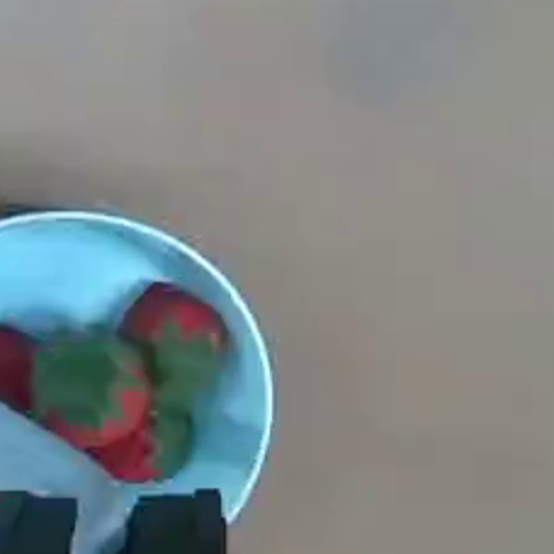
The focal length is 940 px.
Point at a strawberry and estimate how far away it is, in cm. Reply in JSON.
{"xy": [91, 375], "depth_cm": 25.9}
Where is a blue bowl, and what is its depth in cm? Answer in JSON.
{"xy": [42, 270], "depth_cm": 27.8}
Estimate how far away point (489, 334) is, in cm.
33.6
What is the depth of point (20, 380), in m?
0.261
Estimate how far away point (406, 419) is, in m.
0.336
